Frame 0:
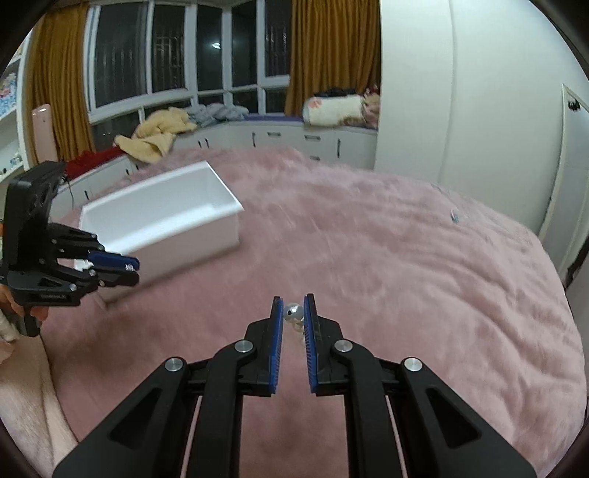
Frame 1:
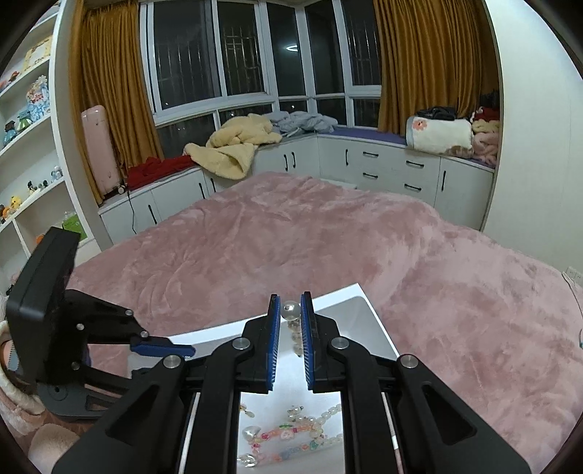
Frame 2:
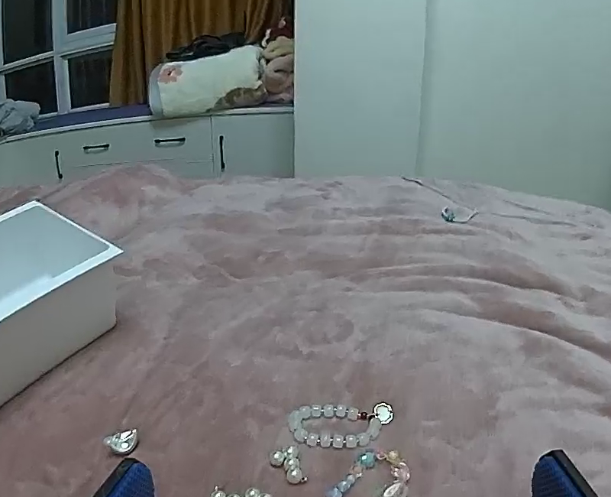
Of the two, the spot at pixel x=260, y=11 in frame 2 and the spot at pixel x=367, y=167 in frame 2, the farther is the spot at pixel x=260, y=11 in frame 2.
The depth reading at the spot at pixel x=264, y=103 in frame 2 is 1755mm.
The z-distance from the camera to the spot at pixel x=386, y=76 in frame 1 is 1411mm.
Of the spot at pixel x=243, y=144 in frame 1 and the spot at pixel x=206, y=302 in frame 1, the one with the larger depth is the spot at pixel x=243, y=144 in frame 1.
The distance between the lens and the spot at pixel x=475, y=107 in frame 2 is 1360mm.
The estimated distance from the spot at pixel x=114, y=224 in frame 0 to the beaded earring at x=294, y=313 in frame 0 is 447mm.
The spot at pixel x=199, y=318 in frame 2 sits 504mm from the camera.
